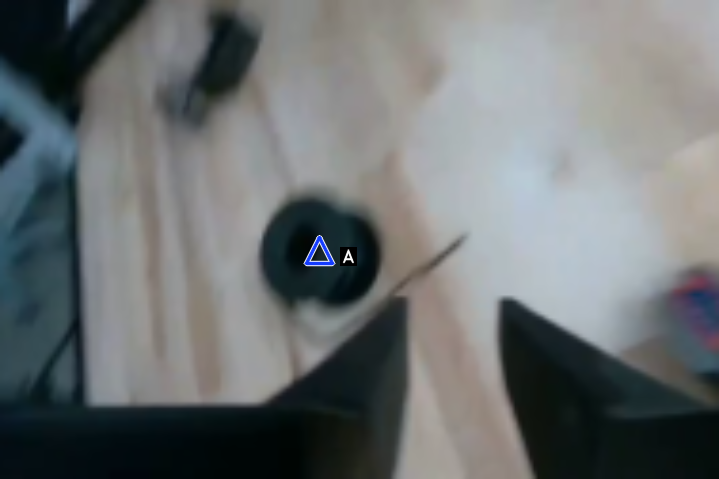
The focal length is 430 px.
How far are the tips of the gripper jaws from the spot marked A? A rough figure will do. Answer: approx. 6 in
